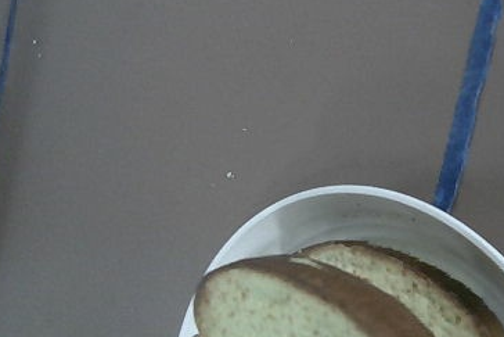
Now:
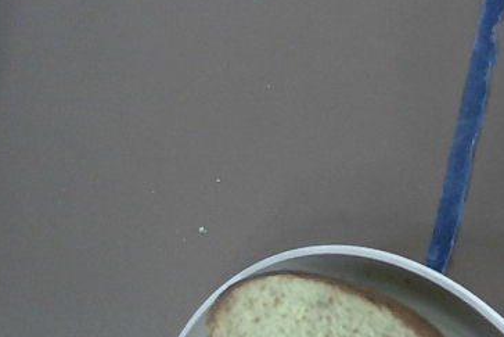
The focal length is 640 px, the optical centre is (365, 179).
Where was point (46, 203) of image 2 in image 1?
[88, 152]
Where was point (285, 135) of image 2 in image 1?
[307, 86]
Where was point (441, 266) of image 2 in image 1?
[446, 206]
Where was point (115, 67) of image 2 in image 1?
[151, 23]
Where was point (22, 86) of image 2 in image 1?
[65, 43]
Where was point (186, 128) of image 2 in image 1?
[215, 81]
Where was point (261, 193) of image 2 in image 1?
[283, 141]
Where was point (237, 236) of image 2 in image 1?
[262, 181]
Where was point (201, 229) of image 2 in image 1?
[229, 174]
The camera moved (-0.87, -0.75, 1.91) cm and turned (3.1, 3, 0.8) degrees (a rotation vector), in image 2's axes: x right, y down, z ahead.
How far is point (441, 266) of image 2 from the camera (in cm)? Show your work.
Match in image 1: (446, 206)
Lens distortion: small
Corrected for the turn = (446, 206) rotated by (-3.1, -3, -0.8) degrees = (413, 240)
Disparity in x = 413 - 441 = -28 px
Pixels from centre = 413 - 365 = 48 px
Depth = (focal length * move right - pixels from centre * move ahead) / disparity = (640 * (-0.87) - 48 * 1.91) / (-28) = (-556.8 - 91.68) / (-28) = -648.48 / (-28) = 23.2 cm
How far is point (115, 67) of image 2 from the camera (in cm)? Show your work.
Match in image 1: (151, 23)
Lens distortion: small
Corrected for the turn = (151, 23) rotated by (-3.1, -3, -0.8) degrees = (114, 60)
Disparity in y = 60 - 67 = -7 px, too small to triangulate
Estimated depth: about 35.6 cm
